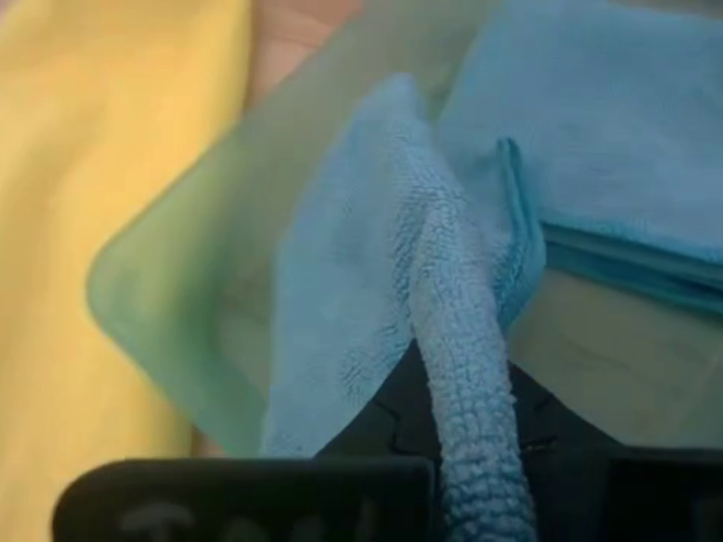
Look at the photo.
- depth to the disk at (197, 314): disk not found
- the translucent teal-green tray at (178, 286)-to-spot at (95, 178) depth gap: 0.031 m
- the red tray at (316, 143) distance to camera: no red tray in view
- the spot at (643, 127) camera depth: 0.177 m
